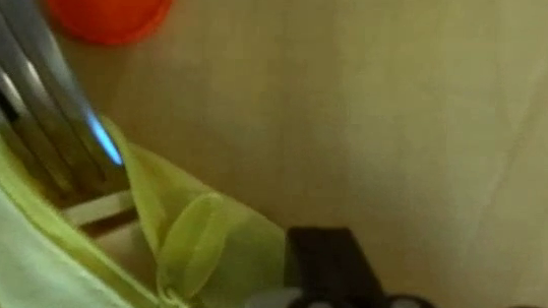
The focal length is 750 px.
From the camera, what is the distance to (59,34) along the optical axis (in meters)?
0.18

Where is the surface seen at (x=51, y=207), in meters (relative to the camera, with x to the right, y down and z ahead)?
(-0.048, 0.011, 0.155)

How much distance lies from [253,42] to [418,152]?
4.9 cm

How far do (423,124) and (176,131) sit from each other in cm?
6.1

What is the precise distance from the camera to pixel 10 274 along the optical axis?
15.5 cm

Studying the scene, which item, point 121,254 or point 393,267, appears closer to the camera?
point 121,254

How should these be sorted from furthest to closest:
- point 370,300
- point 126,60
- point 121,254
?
point 126,60, point 121,254, point 370,300

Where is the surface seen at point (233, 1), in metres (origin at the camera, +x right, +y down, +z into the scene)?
(-0.010, -0.037, 0.184)

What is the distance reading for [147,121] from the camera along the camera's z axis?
18.5cm

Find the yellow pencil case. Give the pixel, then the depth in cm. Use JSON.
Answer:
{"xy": [44, 292], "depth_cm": 15.4}

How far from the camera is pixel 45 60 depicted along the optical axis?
0.526 ft

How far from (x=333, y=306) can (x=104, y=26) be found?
3.59 inches

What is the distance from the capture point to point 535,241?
0.19 m

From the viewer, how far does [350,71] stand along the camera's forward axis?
187 millimetres

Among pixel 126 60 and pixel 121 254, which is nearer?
pixel 121 254

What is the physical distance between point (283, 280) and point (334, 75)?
2.11 inches

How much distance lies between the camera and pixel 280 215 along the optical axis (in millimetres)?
187

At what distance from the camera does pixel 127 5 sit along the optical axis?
0.18 meters
